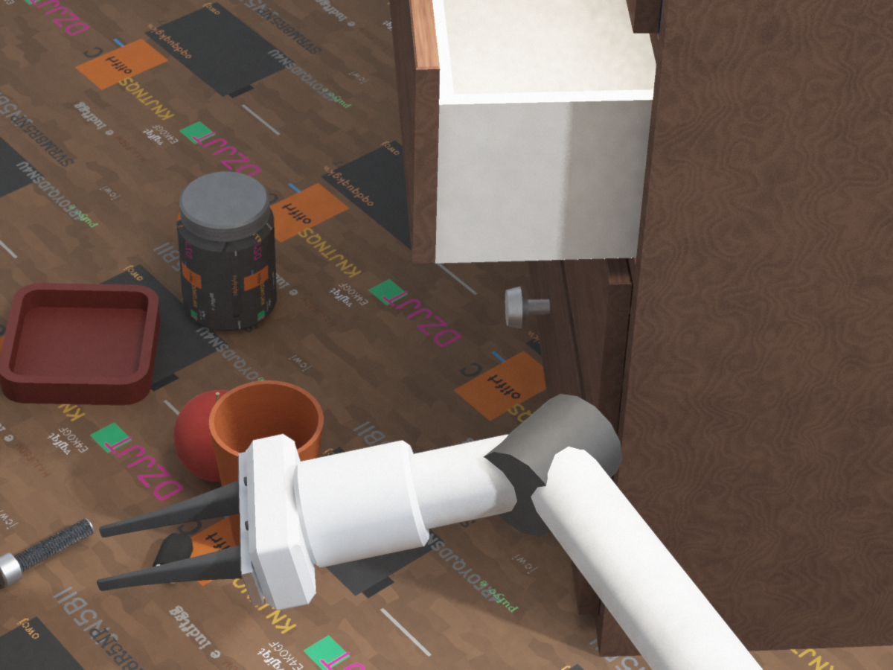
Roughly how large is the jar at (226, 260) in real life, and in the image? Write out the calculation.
True span ~ 11.0 cm
Edge pixels: (223, 172), (229, 330)
Span in the image = sqrt((229 - 223)**2 + (330 - 172)**2) = 158 px
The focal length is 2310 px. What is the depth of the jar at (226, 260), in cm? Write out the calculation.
Distance from the camera = focal length * true span / span in the image = 2310 * 11.0 / 158 = 160.8 cm
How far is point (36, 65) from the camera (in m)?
1.842
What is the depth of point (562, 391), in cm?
146.6
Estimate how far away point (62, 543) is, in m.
1.453
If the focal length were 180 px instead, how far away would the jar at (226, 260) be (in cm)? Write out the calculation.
Distance from the camera = focal length * true span / span in the image = 180 * 11.0 / 158 = 12.5 cm
